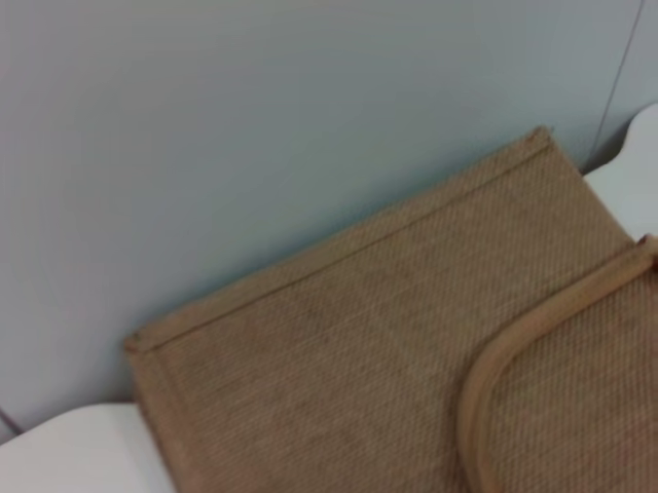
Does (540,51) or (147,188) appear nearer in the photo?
(147,188)

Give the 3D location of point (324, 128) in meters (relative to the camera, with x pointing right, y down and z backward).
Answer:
(0.001, -0.057, -0.297)

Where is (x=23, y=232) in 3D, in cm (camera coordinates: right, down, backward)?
(-11.7, -0.7, -24.8)

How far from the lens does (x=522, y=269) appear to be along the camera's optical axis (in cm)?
32.5

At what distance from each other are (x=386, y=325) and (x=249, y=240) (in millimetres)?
81

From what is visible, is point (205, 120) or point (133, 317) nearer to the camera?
point (205, 120)

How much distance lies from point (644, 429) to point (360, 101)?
7.74 inches

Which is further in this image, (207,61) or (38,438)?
(38,438)

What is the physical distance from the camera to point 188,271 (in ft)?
1.023

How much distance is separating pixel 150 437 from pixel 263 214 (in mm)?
123

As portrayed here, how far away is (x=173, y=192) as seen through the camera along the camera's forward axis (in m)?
0.275

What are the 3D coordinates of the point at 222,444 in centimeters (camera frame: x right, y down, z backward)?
(-4.5, 8.9, -28.6)

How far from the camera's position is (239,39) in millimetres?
243

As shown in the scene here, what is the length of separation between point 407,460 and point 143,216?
0.158 m

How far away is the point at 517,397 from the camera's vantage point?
291mm

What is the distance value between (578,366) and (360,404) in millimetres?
105

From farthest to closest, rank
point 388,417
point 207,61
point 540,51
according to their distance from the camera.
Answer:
point 540,51
point 388,417
point 207,61

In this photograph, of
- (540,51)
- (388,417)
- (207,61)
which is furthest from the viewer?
(540,51)

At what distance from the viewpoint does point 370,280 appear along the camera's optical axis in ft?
1.063

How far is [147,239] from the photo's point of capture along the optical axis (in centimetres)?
28.5

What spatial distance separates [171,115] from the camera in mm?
248

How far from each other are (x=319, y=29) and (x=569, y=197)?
0.561 feet

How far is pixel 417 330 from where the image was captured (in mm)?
310
